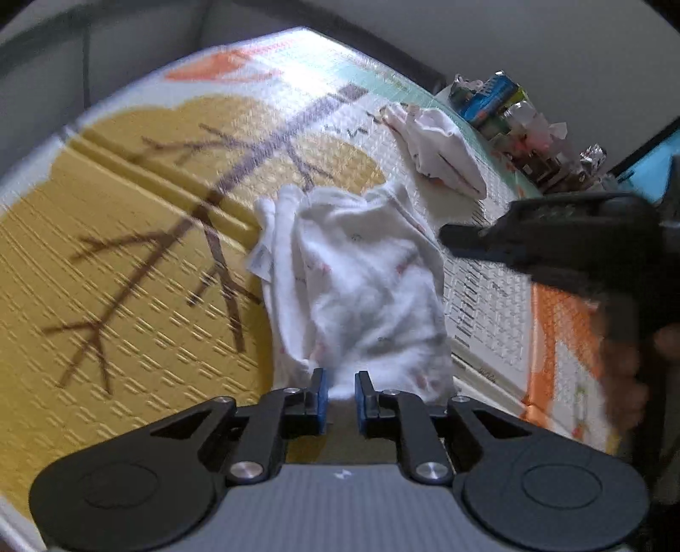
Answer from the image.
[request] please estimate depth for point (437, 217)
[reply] 338 mm
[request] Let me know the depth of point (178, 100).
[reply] 275 mm
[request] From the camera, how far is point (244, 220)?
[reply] 236 mm
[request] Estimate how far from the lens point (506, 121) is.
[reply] 579 mm
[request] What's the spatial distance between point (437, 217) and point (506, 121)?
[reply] 488 mm
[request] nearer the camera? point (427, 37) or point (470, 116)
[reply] Point (470, 116)
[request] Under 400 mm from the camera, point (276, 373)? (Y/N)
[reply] Y
